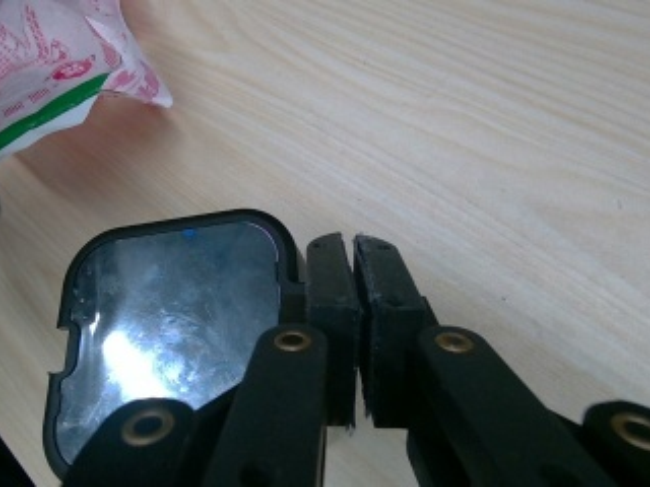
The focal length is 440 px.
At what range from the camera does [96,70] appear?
198mm

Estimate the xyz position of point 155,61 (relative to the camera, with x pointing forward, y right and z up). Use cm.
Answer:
(27.9, -10.9, 11.7)

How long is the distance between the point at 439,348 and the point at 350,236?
0.147 meters

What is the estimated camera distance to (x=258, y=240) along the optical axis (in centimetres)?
12.8

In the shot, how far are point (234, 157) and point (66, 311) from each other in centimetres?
13.6

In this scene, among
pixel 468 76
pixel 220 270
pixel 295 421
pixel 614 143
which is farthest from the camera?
pixel 468 76

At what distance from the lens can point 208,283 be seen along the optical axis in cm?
12.9

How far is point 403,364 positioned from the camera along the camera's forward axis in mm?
78

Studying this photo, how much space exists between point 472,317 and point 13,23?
27.5 centimetres

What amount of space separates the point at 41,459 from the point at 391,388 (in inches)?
8.15

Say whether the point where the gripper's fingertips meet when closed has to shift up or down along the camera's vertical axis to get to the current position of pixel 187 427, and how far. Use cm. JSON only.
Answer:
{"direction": "down", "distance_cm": 1.7}

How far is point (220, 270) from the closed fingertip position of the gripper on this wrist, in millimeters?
40

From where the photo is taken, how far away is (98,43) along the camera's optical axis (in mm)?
208

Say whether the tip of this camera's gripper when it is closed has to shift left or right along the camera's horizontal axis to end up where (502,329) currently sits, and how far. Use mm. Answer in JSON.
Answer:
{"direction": "right", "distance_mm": 70}

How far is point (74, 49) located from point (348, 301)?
8.45 inches

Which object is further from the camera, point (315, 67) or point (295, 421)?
point (315, 67)

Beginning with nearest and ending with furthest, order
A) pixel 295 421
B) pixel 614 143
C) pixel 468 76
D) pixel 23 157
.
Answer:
pixel 295 421 → pixel 614 143 → pixel 468 76 → pixel 23 157

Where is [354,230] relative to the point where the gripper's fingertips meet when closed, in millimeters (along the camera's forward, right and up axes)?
(104, 9, 13)

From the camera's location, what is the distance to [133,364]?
4.88 inches

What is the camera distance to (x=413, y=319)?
0.251 ft

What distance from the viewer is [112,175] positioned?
0.254 metres

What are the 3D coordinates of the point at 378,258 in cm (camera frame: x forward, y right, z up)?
(9.4, 1.1, -0.3)

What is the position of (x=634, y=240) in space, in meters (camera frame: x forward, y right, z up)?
(0.193, 0.133, 0.001)

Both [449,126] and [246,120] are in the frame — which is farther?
[246,120]

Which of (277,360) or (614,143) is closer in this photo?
(277,360)

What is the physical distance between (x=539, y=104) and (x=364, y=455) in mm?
186

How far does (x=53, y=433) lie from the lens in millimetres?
116
